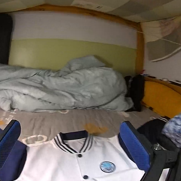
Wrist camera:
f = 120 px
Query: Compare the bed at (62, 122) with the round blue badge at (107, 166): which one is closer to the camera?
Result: The round blue badge is nearer the lens.
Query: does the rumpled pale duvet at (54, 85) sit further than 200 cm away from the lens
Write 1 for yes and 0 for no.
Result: 0
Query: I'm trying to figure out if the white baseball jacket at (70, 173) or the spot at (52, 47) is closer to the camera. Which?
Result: The white baseball jacket at (70, 173) is closer.
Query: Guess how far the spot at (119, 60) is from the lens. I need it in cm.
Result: The camera is 132.7 cm from the spot at (119, 60).
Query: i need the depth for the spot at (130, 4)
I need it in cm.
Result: I'd estimate 68.9 cm.
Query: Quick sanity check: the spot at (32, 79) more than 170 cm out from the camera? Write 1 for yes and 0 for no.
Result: 0
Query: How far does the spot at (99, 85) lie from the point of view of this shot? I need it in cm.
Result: Roughly 87.6 cm.
